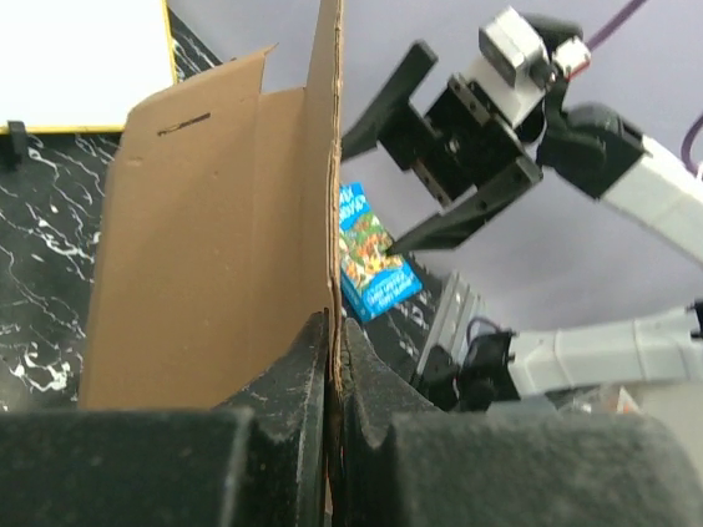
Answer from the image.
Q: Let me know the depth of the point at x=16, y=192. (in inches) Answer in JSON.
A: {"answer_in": 18}
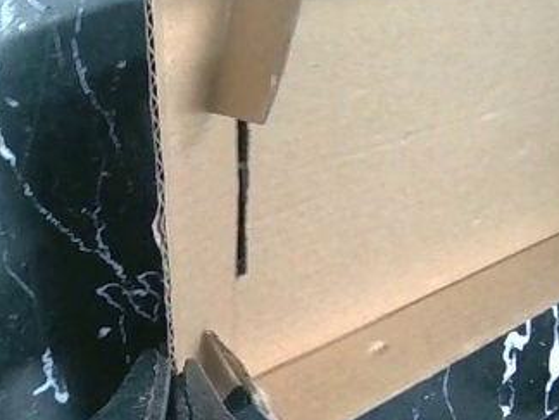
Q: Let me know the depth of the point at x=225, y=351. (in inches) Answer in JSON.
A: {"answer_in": 7}
